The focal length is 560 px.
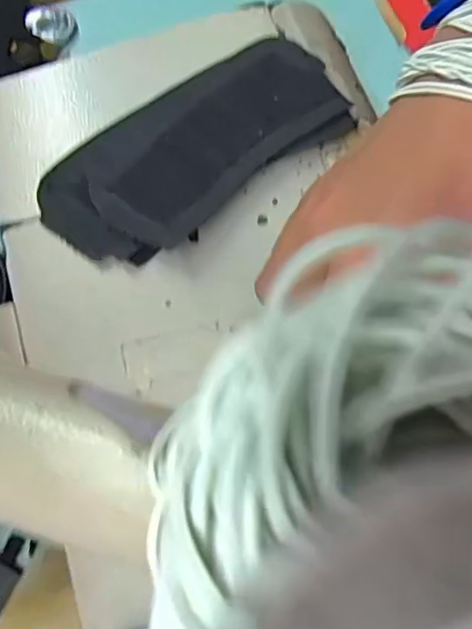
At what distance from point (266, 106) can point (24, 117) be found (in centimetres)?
13.3

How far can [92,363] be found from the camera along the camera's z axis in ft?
0.90

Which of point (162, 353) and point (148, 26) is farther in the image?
point (148, 26)

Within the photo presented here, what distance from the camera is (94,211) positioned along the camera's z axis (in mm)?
282

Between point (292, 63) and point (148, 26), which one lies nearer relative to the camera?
point (292, 63)

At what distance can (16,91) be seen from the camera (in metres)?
0.31

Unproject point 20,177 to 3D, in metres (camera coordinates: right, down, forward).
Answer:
(-0.113, -0.073, 0.299)

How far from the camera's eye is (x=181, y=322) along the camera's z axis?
0.908ft

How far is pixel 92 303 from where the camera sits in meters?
0.28

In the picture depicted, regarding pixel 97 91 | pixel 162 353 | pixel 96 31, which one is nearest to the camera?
pixel 162 353

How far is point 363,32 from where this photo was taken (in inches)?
21.81

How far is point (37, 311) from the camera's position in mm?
282

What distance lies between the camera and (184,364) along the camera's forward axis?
27.2cm

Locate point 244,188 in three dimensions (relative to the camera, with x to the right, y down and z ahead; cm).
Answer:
(0.4, -6.5, 28.4)

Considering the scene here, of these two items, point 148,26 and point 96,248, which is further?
point 148,26

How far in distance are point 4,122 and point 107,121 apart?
5.7cm

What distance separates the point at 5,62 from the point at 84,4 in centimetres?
9.3

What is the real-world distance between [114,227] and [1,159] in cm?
8.1

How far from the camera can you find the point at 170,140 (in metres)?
0.29

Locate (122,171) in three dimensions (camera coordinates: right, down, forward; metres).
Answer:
(-0.057, -0.073, 0.284)

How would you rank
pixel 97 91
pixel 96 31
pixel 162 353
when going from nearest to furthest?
pixel 162 353 < pixel 97 91 < pixel 96 31

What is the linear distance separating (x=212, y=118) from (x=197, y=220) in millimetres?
57

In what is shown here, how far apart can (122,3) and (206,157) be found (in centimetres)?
31.6
